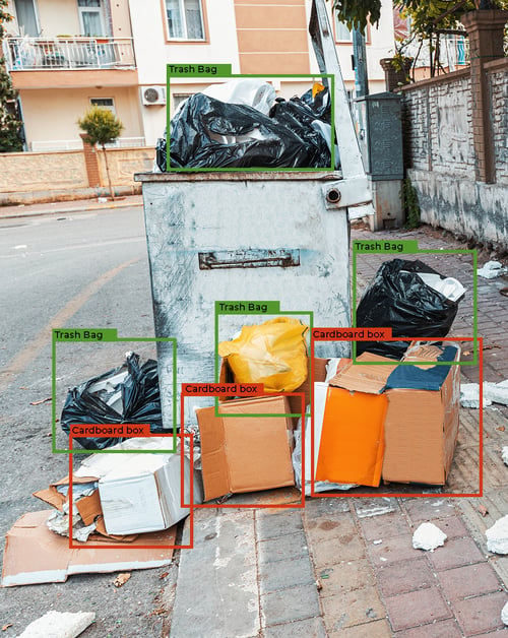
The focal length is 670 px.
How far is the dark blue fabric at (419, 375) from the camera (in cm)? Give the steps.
Opposite edges: (385, 387), (458, 352)
Actual size ≈ 35.7 cm
Size in the image = sqrt((458 - 385)^2 + (387 - 352)^2) = 81 px
Distance from the camera = focal length * actual size / size in the image = 670 * 35.7 / 81 = 295.3 cm
